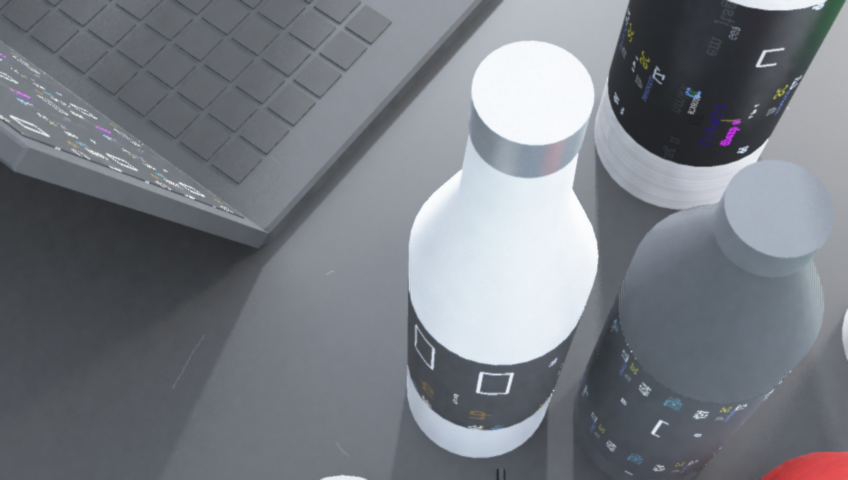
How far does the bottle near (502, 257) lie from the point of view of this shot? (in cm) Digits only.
33.5
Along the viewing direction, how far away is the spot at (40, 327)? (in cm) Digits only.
50.6
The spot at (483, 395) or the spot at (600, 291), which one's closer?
spot at (483, 395)
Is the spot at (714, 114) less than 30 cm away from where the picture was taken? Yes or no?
no
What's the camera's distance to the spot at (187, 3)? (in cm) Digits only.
56.4
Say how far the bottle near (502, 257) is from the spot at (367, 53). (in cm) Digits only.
24.4
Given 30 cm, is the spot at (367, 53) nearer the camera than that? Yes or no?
no
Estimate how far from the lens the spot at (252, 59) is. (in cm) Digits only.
55.1
